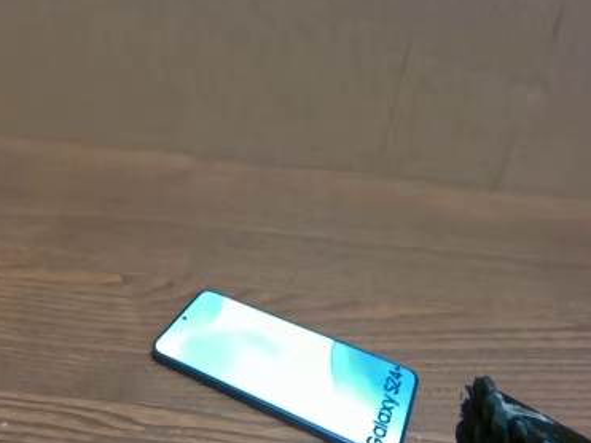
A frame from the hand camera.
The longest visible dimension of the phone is 16cm.
